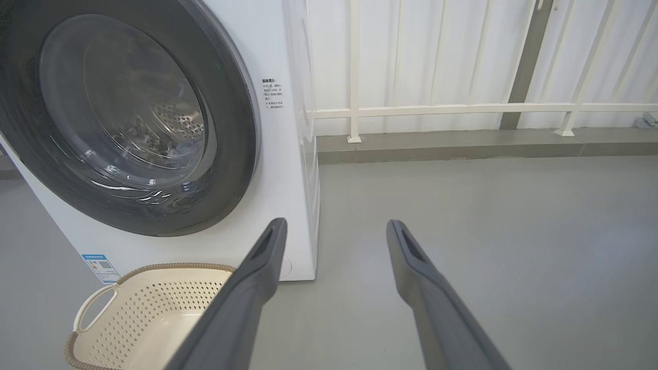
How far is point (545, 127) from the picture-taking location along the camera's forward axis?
4.537ft

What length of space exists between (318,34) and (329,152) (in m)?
0.511

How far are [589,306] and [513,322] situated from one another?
20.1cm

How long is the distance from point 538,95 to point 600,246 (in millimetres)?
903

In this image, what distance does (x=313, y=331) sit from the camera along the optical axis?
21.06 inches

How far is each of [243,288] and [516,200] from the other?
112.5 cm

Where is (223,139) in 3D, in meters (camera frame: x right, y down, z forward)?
(-0.167, -0.069, 0.404)

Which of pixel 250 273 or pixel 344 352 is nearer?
pixel 250 273

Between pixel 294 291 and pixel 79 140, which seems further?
pixel 294 291

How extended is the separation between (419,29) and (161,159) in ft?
3.745

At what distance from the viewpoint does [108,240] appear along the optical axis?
56.0 cm

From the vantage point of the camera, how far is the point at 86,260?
59.8 cm

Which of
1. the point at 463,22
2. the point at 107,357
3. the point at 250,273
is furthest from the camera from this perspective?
the point at 463,22

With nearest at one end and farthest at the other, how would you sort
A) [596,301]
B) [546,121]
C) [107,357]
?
[107,357] < [596,301] < [546,121]

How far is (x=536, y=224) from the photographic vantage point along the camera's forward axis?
0.804 metres

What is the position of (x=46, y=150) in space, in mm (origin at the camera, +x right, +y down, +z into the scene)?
(-508, -58, 431)

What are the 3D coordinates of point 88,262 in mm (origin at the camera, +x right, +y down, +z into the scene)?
(-594, 197, 602)

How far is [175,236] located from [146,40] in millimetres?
355

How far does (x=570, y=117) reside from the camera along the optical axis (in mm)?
1291

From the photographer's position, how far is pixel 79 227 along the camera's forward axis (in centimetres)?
54.4

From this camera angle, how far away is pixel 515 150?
1.271m

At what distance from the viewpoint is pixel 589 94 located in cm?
125.4

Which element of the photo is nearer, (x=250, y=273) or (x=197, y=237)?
(x=250, y=273)
